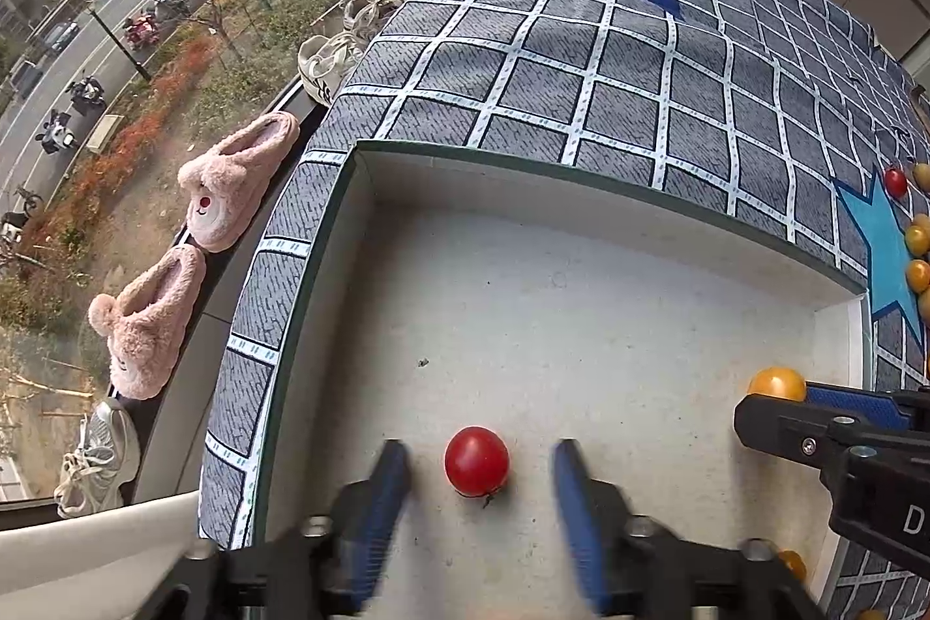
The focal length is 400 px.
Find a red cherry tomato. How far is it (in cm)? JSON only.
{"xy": [477, 455], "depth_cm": 11.6}
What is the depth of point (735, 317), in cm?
14.2
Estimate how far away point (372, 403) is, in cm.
13.4
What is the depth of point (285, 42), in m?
1.287
